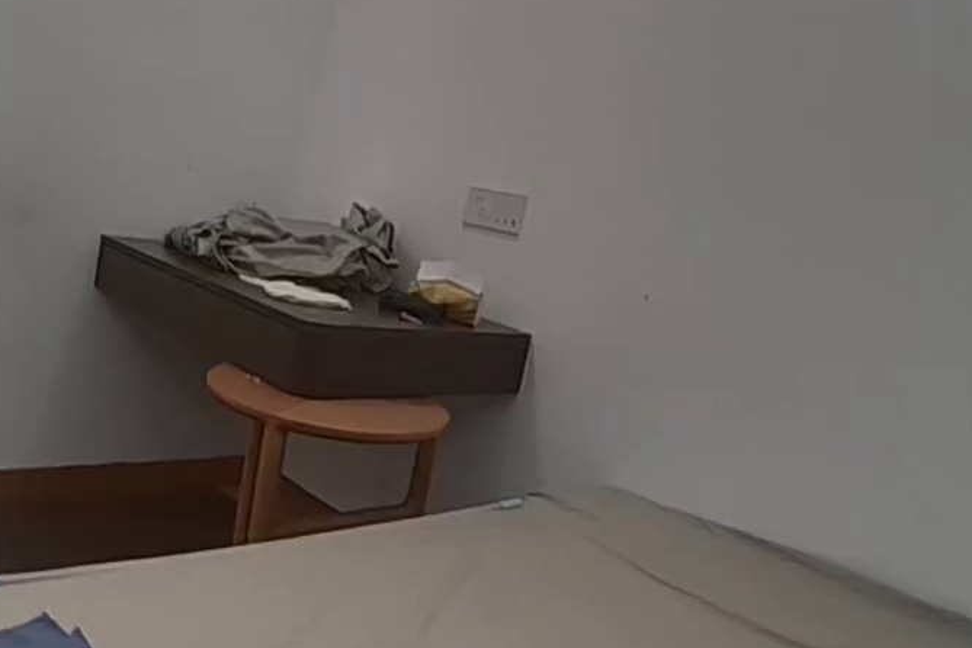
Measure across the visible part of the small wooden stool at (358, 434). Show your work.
Physical size ≈ 34.8 cm
Opposite edges: (246, 452), (447, 421)
Apparent size = √((447 - 246)² + (452 - 421)²) = 203 px
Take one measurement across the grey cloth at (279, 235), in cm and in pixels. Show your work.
Physical size ≈ 47.8 cm
Opposite edges: (195, 223), (396, 254)
Apparent size = √((396 - 195)² + (254 - 223)²) = 203 px
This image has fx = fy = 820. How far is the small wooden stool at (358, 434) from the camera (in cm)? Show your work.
Distance from the camera = focal length × physical size / apparent size = 820 × 34.8 / 203 = 140.6 cm
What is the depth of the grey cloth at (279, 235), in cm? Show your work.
Distance from the camera = focal length × physical size / apparent size = 820 × 47.8 / 203 = 193.1 cm
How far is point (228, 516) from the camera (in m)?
2.311
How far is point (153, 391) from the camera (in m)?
2.218
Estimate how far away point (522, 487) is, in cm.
182.9
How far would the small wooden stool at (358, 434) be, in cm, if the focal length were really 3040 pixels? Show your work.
Distance from the camera = focal length × physical size / apparent size = 3040 × 34.8 / 203 = 521.1 cm
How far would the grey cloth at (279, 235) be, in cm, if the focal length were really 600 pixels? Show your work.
Distance from the camera = focal length × physical size / apparent size = 600 × 47.8 / 203 = 141.3 cm
